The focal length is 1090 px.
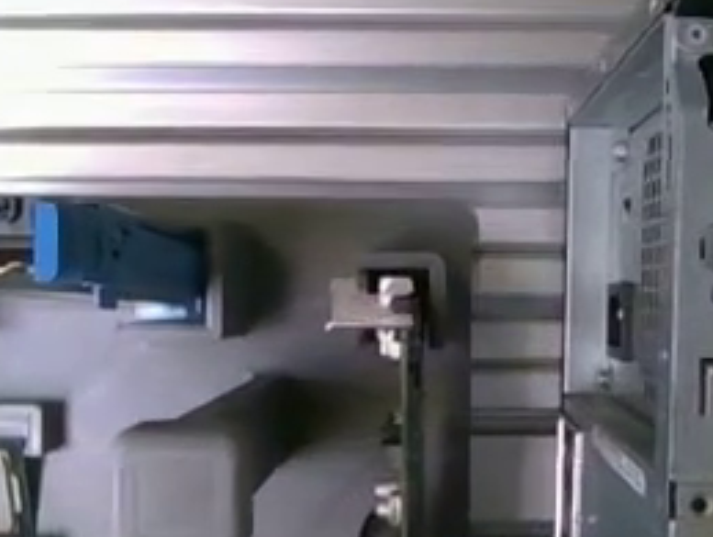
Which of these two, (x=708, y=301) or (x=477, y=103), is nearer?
(x=708, y=301)

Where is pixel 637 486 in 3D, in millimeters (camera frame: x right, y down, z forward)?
(62, 48, 233)

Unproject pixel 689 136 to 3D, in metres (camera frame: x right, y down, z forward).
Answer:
(0.064, -0.025, 0.205)

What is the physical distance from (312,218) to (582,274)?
0.308 ft

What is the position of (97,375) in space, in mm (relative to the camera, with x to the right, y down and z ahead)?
(-87, 37, 378)

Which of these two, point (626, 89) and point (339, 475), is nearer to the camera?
point (626, 89)

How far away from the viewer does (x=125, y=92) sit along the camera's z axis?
1.270 feet

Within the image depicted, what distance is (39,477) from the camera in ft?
1.243

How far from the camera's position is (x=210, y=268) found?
339 mm

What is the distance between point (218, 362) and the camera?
1.231 feet

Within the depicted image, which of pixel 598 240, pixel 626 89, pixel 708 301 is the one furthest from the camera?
pixel 598 240

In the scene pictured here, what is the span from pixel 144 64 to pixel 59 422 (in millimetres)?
127

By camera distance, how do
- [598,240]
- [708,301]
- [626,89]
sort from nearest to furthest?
[708,301], [626,89], [598,240]

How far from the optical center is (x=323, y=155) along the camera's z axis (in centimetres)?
38.1

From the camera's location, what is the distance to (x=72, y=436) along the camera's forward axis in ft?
1.240

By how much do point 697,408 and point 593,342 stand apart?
157 millimetres

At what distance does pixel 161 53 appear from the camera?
1.267ft

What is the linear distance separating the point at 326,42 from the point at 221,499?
0.638ft

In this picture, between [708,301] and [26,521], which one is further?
[26,521]

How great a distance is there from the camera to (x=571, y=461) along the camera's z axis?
0.344 metres

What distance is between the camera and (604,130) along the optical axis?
1.176 feet

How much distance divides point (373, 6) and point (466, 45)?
0.035 meters
